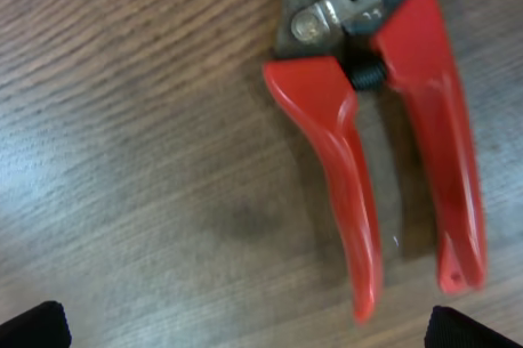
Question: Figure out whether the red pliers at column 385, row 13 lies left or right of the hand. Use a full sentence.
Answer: To reach the red pliers at column 385, row 13, the hand has to go right.

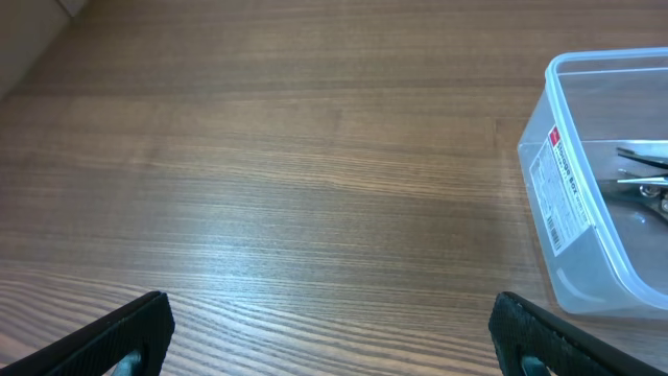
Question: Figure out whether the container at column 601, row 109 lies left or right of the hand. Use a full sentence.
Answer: To reach the container at column 601, row 109, the hand has to go right.

